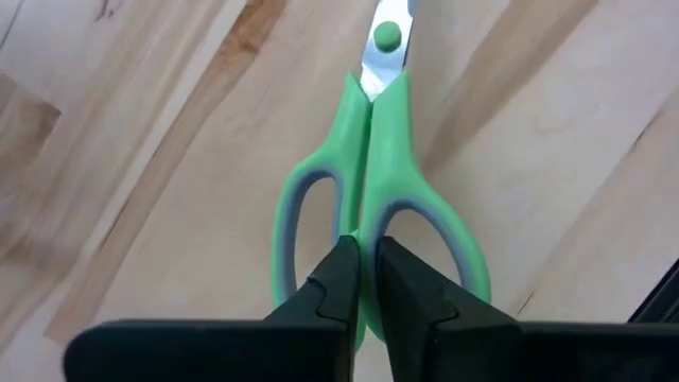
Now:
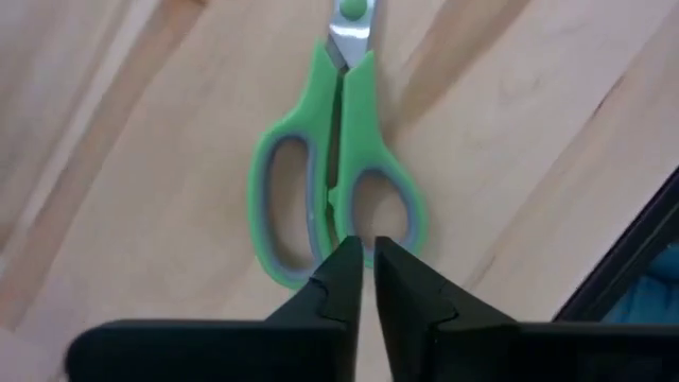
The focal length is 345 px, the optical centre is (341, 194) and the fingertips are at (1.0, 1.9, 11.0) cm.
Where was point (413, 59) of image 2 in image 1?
[449, 99]
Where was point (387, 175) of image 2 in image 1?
[419, 207]
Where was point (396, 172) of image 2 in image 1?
[429, 202]
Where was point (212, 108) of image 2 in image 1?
[259, 146]
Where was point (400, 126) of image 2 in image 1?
[437, 163]
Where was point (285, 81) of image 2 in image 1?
[325, 119]
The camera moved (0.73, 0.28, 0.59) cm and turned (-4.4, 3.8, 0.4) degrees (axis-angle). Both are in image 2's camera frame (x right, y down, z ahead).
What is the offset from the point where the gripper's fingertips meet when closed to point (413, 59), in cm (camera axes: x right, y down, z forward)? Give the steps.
In image 1: (449, 99)
Lens distortion: small
Without the rotation = (449, 99) rotated by (4.4, -3.8, -0.4) degrees = (426, 71)
Disparity in x = 426 - 413 = 13 px
Pixels from centre = 426 - 341 = 85 px
Depth = (focal length × move right - pixels from centre × move ahead) / disparity = (345 × 0.73 - 85 × 0.59) / 13 = (251.85 - 50.15) / 13 = 201.7 / 13 = 15.5 cm
Right of the camera = (x - centre x) × depth / focal length = (413 - 341) × 15.5 / 345 = 3.2 cm
Down from the camera = (y - centre y) × depth / focal length = (59 - 194) × 15.5 / 345 = -6.1 cm
From the fingertips = (right, down, depth) - fingertips = (3.2, -6.1, 15.5) - (1.0, 1.9, 11.0) = (2.2, -8.0, 4.5) cm
Between the fingers? no
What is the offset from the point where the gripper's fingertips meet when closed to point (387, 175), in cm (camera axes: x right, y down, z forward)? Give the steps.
In image 1: (419, 207)
Lens distortion: small
Without the rotation = (419, 207) rotated by (4.4, -3.8, -0.4) degrees = (395, 180)
Disparity in x = 395 - 387 = 8 px, too small to triangulate
Estimated depth ≈ 14.8 cm
Right of the camera = (x - centre x) × depth / focal length = (387 - 341) × 14.8 / 345 = 2.0 cm
Down from the camera = (y - centre y) × depth / focal length = (175 - 194) × 14.8 / 345 = -0.8 cm
From the fingertips = (right, down, depth) - fingertips = (2.0, -0.8, 14.8) - (1.0, 1.9, 11.0) = (1.0, -2.7, 3.8) cm
Between the fingers? no
